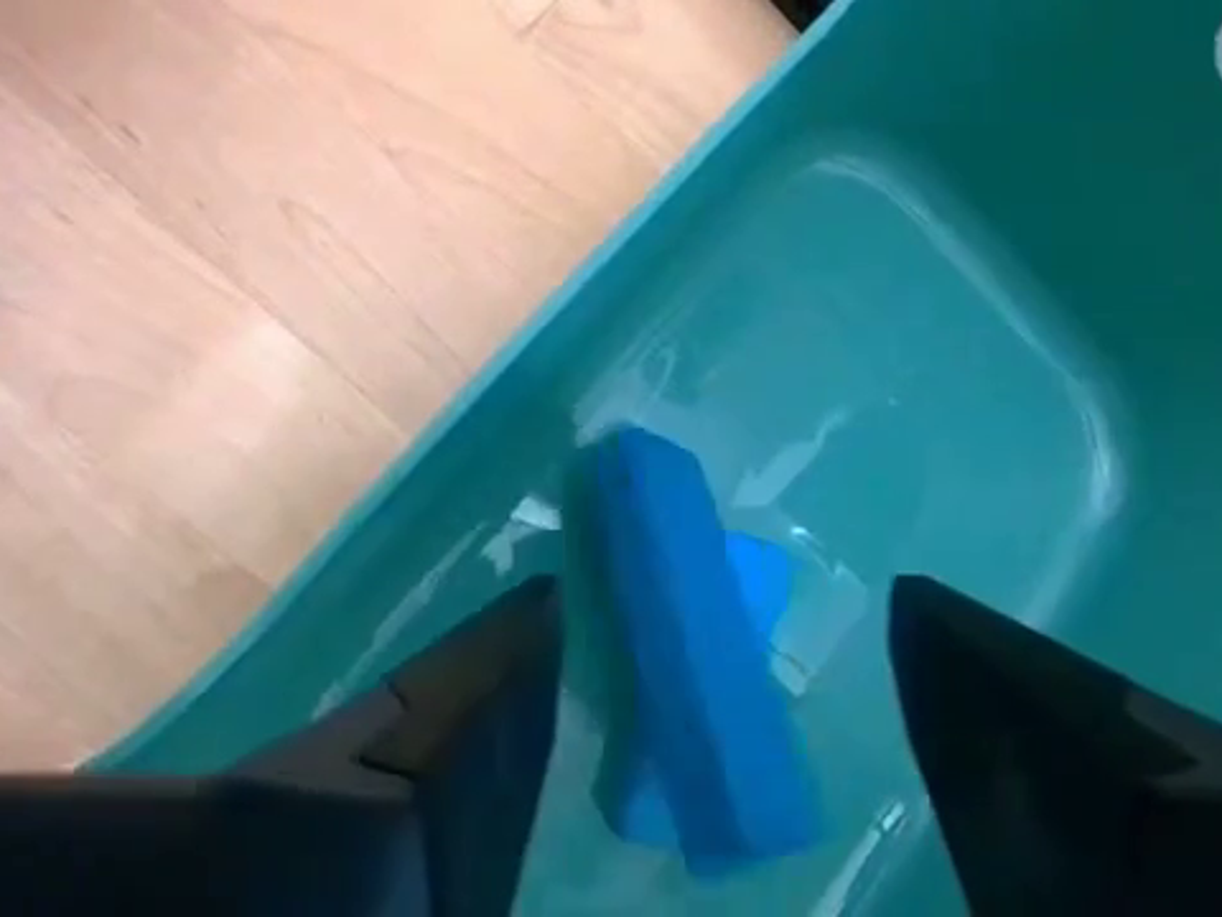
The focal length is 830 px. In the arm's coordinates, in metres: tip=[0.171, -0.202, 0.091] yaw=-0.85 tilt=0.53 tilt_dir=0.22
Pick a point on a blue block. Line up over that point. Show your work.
Blue block: at (691, 597)
Spot straight below the gripper: (599, 578)
Offset right in the picture ≈ 0.015 m
Offset up in the picture ≈ -0.003 m
Picture right, in the arm's axes = (cos(yaw), sin(yaw)) = (cos(-0.85), sin(-0.85)) = (0.660, -0.751)
Picture up, in the arm's axes = (-sin(yaw), cos(yaw)) = (0.751, 0.660)
Move = offset right · picture right + offset up · picture up = 0.015 · (0.660, -0.751) + (-0.003) · (0.751, 0.660) = (0.008, -0.013) m
Target = tip + move = (0.171, -0.202) + (0.008, -0.013) = (0.179, -0.215) m
Length of the move = √(0.008² + (-0.013)²) = 0.015 m
Already lined up (within 0.02 m)? 0.015 < 0.02, so yes
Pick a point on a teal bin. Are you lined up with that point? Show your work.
Teal bin: at (1014, 319)
Spot straight below the gripper: (599, 578)
Offset right in the picture ≈ 0.130 m
Offset up in the picture ≈ 0.075 m
Picture right, in the arm's axes = (cos(yaw), sin(yaw)) = (cos(-0.85), sin(-0.85)) = (0.660, -0.751)
Picture up, in the arm's axes = (-sin(yaw), cos(yaw)) = (0.751, 0.660)
Move = offset right · picture right + offset up · picture up = 0.130 · (0.660, -0.751) + 0.075 · (0.751, 0.660) = (0.142, -0.048) m
Target = tip + move = (0.171, -0.202) + (0.142, -0.048) = (0.313, -0.250) m
Length of the move = √(0.142² + (-0.048)²) = 0.150 m
Lined up (within 0.02 m)? 0.150 ≥ 0.02, so no
